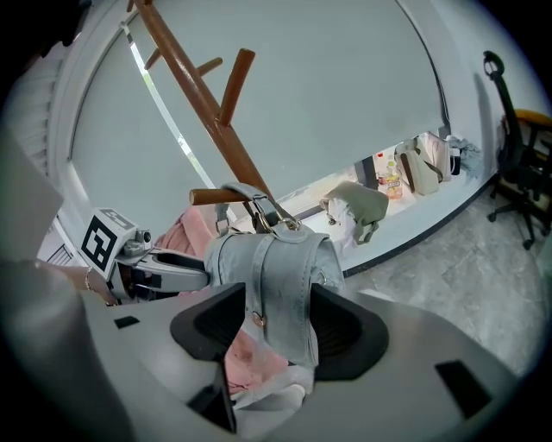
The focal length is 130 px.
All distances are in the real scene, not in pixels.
est. distance pixel column 260, row 186 to pixel column 191, row 113:
685 millimeters.
distance pixel column 215, row 297 to pixel column 379, row 140:
900 millimeters.
pixel column 180, row 237 depth estimate:
572 millimeters.
depth of pixel column 191, row 113:
473 millimeters.
pixel column 215, row 297 or pixel column 315, row 190 nearer camera:
Pixel column 215, row 297.
more remote of pixel column 260, row 186 and pixel column 379, row 140:
Pixel column 379, row 140.
pixel column 180, row 237 / pixel column 315, row 190 distance:
907 millimeters.
